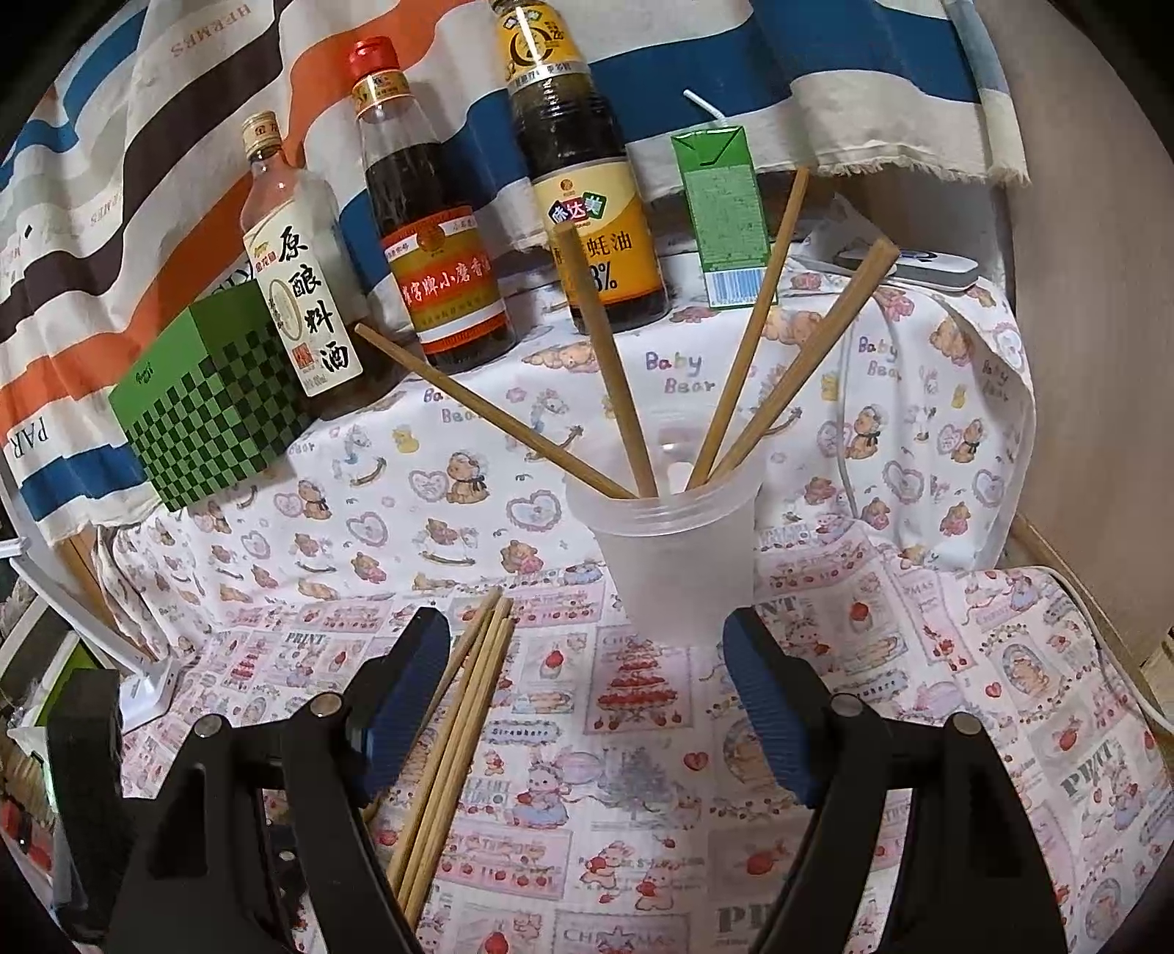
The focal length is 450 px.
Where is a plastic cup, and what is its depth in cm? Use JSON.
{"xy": [679, 555], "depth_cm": 19.0}
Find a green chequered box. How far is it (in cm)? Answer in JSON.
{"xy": [210, 405], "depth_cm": 22.7}
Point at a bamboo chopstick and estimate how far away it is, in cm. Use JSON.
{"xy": [739, 369], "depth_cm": 16.8}
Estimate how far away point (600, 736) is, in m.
0.199
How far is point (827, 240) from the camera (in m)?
0.263
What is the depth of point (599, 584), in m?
0.296
